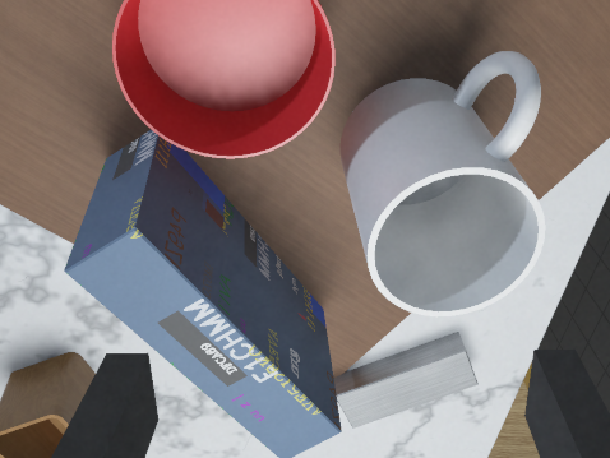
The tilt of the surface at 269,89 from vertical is 90°.
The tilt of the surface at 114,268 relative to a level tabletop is 0°.
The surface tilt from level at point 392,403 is 0°.
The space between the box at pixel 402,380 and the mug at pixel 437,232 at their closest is 0.108 m.
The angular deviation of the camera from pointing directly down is 34°.
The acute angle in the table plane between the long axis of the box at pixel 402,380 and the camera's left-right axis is 22°.
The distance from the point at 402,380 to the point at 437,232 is 0.130 m.
